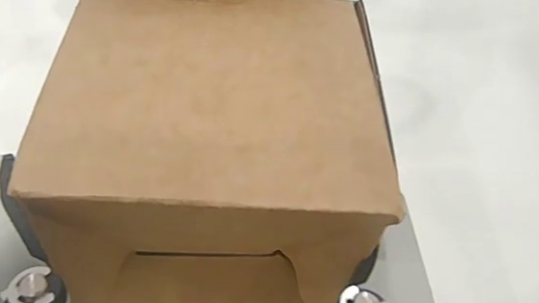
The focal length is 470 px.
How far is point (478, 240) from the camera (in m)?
0.177
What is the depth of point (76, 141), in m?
0.101
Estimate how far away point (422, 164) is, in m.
0.200
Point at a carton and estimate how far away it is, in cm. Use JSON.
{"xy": [207, 117], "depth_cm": 10.4}
